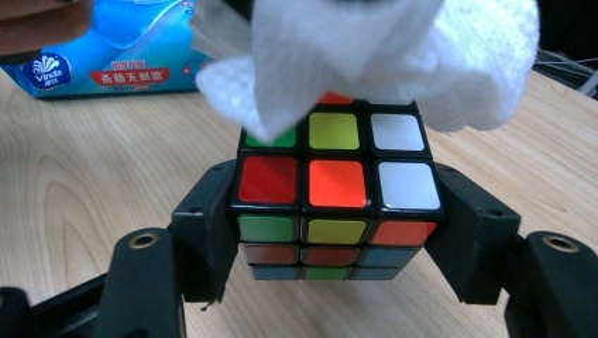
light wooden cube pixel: No light wooden cube visible.
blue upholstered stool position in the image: No blue upholstered stool in view.
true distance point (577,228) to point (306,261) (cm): 22.7
